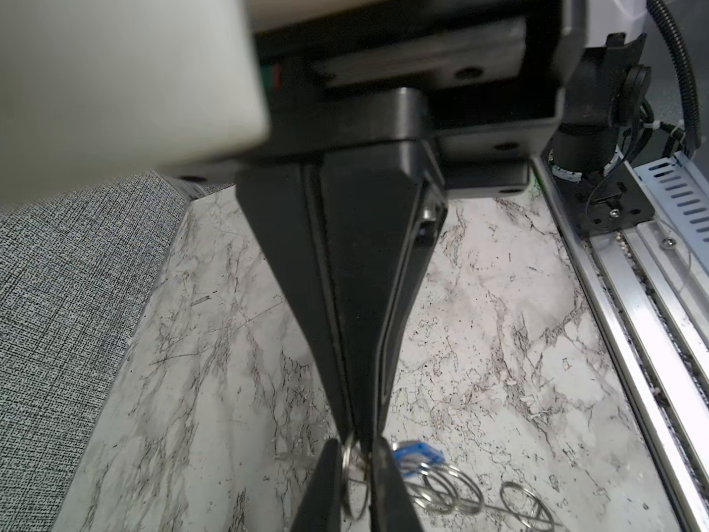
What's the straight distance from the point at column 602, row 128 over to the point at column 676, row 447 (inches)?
10.8
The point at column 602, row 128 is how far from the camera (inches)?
13.3
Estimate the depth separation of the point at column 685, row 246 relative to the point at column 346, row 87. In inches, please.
9.5
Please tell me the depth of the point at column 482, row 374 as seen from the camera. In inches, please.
13.2
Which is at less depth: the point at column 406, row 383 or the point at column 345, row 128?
point at column 345, row 128
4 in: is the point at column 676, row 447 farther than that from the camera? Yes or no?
yes
